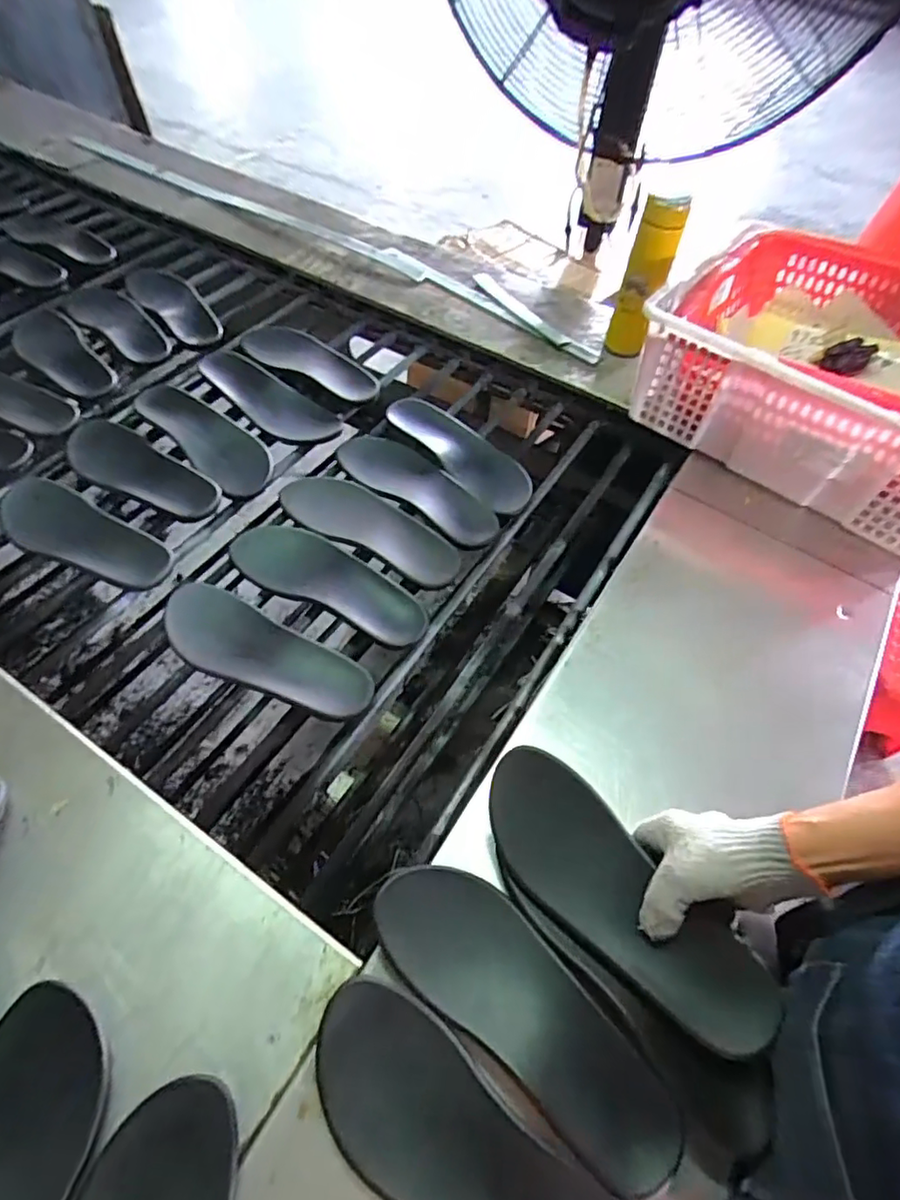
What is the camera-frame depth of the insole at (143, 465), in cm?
79.1
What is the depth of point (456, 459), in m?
0.817
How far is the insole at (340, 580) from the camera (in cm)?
69.9
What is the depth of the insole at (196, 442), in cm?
84.8
